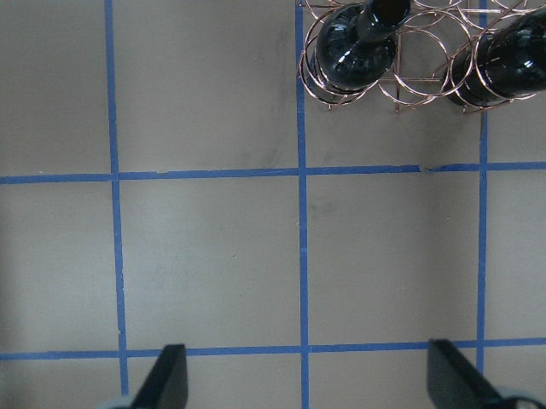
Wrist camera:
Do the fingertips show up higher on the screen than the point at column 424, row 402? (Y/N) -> Y
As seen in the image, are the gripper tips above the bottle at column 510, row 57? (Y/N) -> N
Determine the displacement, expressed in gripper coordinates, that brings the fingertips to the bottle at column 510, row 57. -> 8.0 in to the right; 6.8 in up; 8.4 in forward
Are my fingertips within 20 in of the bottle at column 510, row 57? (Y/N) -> Y
